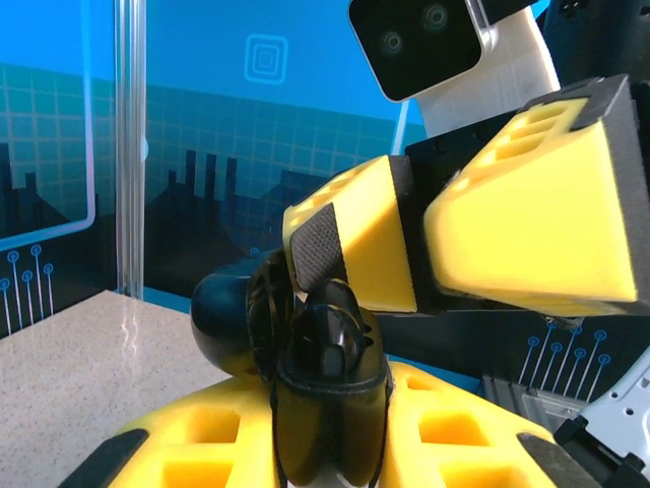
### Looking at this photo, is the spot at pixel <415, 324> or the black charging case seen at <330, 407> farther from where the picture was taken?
The spot at pixel <415, 324>

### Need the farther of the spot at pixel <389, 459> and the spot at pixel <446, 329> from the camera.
The spot at pixel <446, 329>

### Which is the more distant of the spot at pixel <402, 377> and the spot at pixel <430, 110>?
The spot at pixel <430, 110>

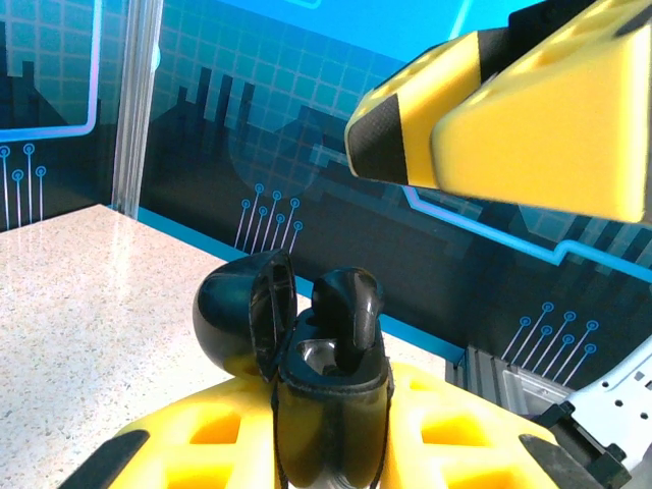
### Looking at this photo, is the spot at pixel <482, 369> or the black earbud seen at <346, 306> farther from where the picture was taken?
The spot at pixel <482, 369>

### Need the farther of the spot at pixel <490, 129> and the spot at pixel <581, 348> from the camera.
The spot at pixel <581, 348>

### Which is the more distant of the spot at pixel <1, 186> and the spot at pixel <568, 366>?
The spot at pixel <568, 366>

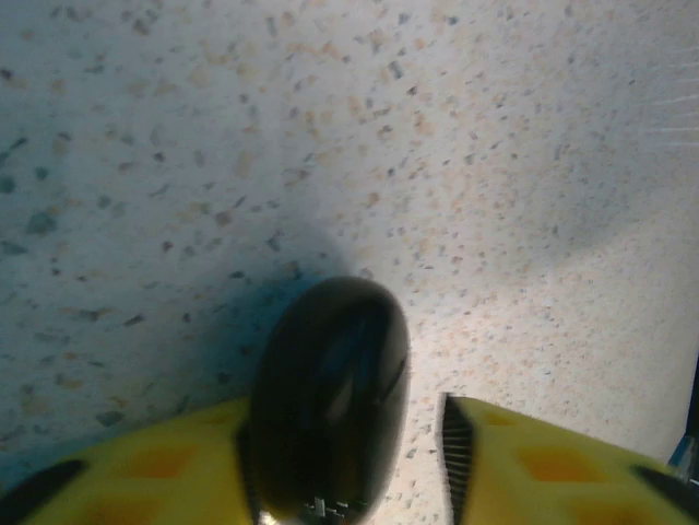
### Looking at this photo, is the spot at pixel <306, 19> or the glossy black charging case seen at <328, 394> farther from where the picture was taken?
The spot at pixel <306, 19>

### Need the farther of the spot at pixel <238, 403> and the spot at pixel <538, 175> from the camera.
The spot at pixel <538, 175>

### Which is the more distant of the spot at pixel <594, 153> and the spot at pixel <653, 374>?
The spot at pixel <653, 374>

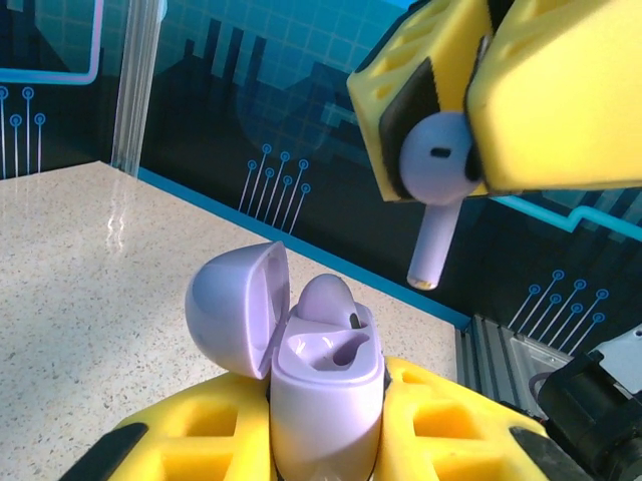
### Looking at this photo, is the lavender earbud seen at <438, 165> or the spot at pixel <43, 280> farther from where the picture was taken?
The spot at pixel <43, 280>

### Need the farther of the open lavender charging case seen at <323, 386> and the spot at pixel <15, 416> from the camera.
The spot at pixel <15, 416>

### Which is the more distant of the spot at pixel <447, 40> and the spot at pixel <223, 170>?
The spot at pixel <223, 170>

